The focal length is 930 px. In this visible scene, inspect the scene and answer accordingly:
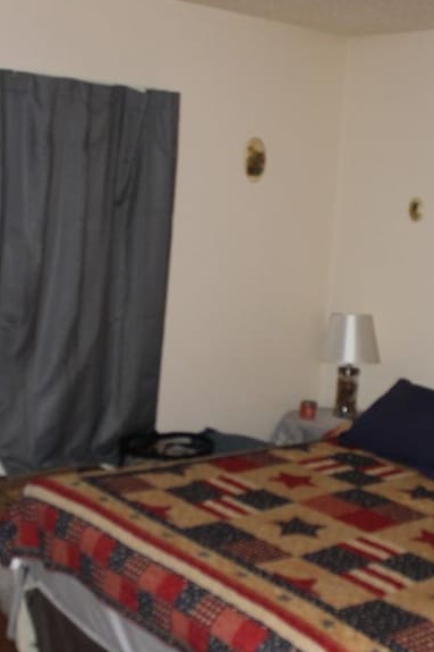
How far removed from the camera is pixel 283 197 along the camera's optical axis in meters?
4.38

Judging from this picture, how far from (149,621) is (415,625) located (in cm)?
71

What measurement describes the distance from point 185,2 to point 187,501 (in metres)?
2.06

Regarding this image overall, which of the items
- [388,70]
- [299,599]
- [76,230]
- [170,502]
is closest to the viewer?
[299,599]

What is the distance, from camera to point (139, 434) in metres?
3.90

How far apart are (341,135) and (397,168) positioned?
40cm

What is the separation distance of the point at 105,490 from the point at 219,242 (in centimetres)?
152

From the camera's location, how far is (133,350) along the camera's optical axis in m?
3.88

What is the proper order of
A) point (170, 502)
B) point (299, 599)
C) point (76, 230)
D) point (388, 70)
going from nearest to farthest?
point (299, 599), point (170, 502), point (76, 230), point (388, 70)

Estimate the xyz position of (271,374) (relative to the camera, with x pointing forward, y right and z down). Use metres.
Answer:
(4.49, 0.26, 0.24)

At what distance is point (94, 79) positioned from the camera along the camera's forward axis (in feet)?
12.0

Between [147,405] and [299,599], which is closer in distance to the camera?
[299,599]

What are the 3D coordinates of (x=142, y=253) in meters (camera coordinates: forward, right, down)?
(3.84, -0.31, -0.29)

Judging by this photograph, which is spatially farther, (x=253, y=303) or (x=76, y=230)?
(x=253, y=303)

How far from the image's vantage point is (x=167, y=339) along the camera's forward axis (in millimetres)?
4054

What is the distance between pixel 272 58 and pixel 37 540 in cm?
239

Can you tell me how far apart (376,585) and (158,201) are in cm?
198

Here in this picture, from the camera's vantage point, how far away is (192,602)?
234cm

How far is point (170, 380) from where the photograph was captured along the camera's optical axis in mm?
4101

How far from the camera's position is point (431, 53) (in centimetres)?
409

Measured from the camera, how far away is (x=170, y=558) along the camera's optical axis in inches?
98.8

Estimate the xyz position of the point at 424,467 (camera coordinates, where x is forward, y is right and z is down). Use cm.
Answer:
(350, 78, 54)

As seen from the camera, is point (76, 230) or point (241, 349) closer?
point (76, 230)
